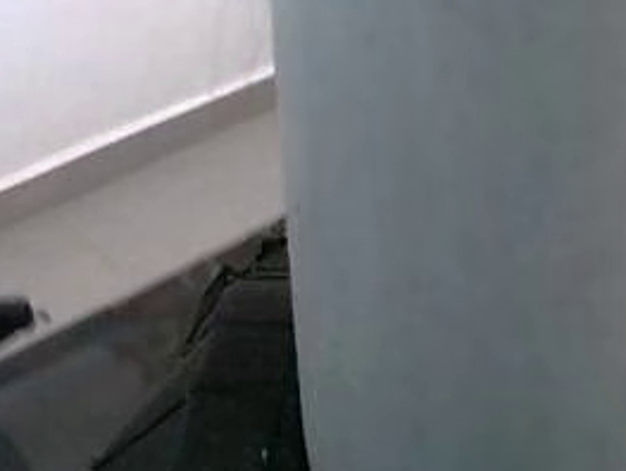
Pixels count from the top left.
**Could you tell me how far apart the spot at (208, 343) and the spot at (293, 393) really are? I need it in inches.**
Somewhere around 0.3in.

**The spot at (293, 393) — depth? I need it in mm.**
70mm or so.

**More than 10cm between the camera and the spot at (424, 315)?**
No.

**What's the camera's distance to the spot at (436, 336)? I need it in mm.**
Roughly 53mm.

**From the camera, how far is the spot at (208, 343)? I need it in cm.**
Close to 7.4cm.

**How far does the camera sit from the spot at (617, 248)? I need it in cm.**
Roughly 4.9cm from the viewpoint.

